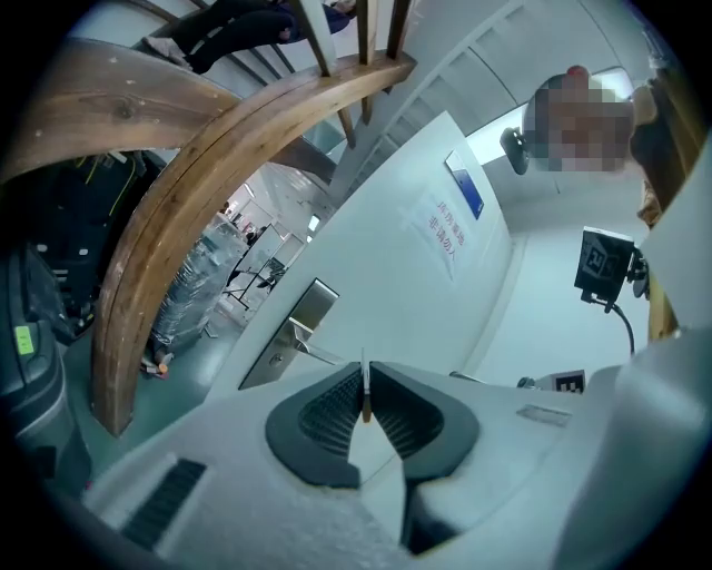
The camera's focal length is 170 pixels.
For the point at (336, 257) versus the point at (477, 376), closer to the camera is the point at (336, 257).
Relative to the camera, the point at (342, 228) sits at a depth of 0.372 metres.
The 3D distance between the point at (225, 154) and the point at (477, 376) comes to 1.200 metres.
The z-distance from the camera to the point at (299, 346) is 0.332 metres.
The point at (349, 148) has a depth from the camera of 1.416 metres.
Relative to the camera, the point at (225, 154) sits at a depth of 0.290 metres.
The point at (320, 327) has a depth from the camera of 0.380 metres.
